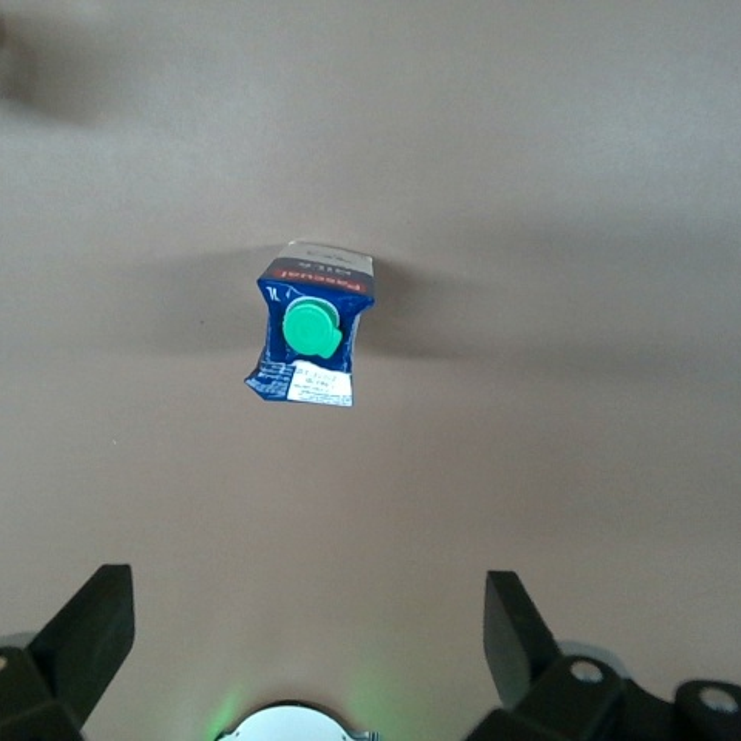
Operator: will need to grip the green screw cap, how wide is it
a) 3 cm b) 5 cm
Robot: a
